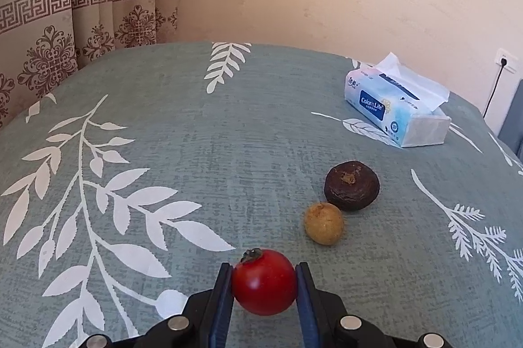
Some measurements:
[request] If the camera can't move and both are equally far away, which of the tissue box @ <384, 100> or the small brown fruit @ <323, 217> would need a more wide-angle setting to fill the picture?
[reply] the tissue box
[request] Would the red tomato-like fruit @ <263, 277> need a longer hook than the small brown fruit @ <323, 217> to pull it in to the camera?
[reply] no
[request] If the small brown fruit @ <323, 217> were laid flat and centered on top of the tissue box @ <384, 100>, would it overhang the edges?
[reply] no
